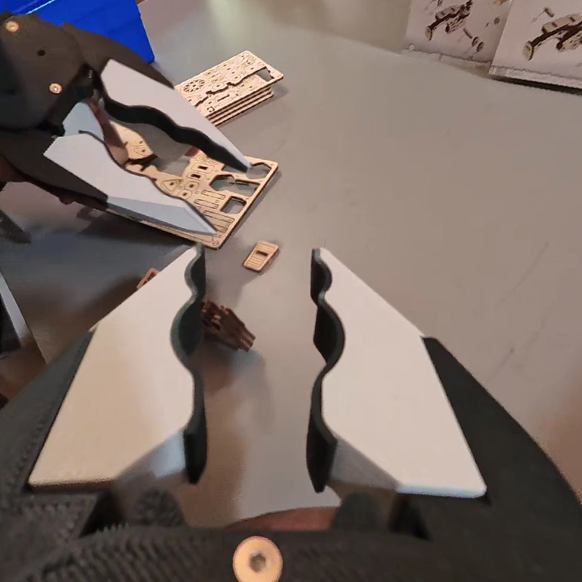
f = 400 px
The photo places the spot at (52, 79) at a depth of 211 millimetres.
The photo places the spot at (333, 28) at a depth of 447 millimetres.
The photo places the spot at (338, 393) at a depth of 79 millimetres.
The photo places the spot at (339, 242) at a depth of 258 millimetres.
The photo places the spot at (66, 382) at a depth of 77 millimetres.
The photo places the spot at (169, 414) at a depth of 72 millimetres.
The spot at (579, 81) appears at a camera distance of 289 millimetres.
